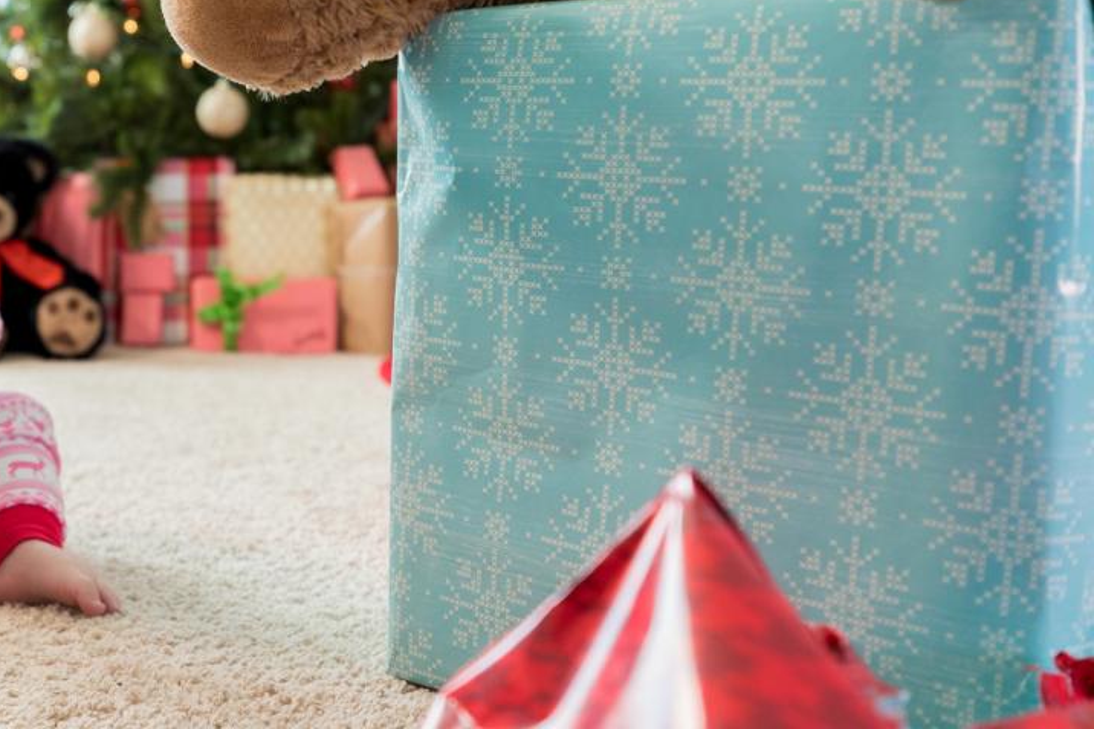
Prompt: How far from the camera would you say the black teddy bear at 17,257 is, in m? Answer in JSON.
Response: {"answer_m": 2.45}

